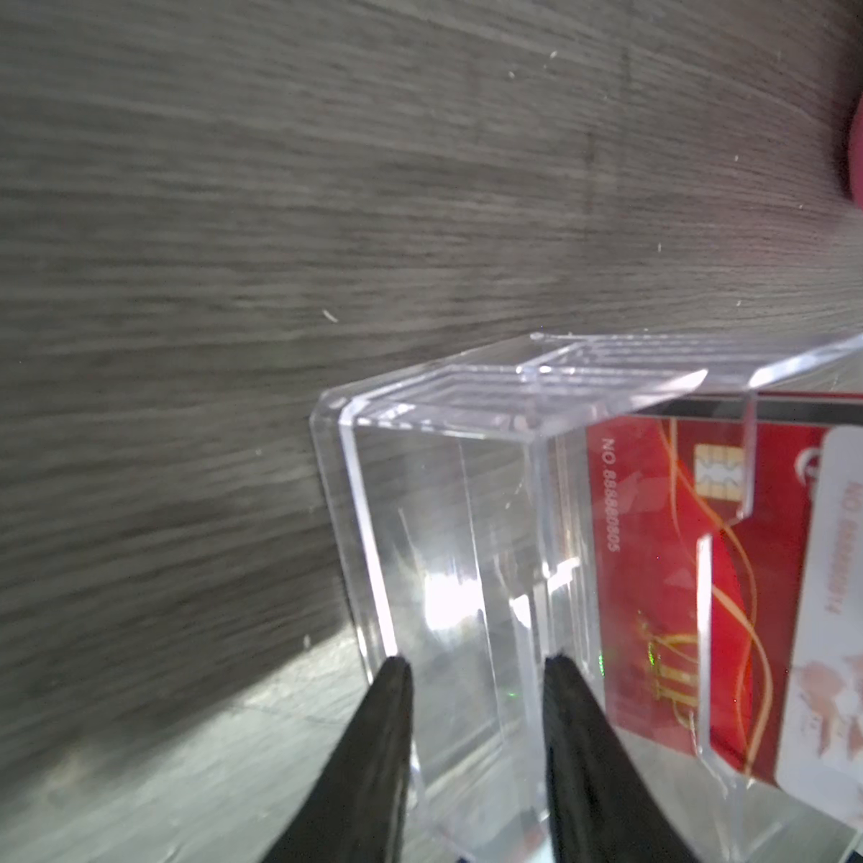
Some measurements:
Prompt: left or right: which way must the red card near (664,462) be moved to line up with the gripper?
Response: left

Prompt: In the direction the gripper is pointing, would moving 0.5 inches leave the fingertips short of the red card near (664,462)?
Response: yes

